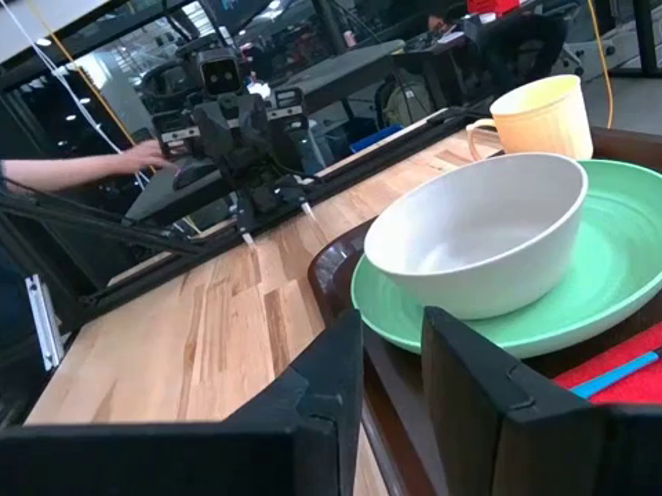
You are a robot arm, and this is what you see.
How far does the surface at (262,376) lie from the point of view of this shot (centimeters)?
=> 40.7 centimeters
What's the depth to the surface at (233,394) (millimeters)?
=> 402 millimeters
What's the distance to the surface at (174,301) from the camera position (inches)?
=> 26.1 inches
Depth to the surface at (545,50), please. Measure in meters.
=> 2.551 meters
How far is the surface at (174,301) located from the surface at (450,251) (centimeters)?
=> 43.2 centimeters
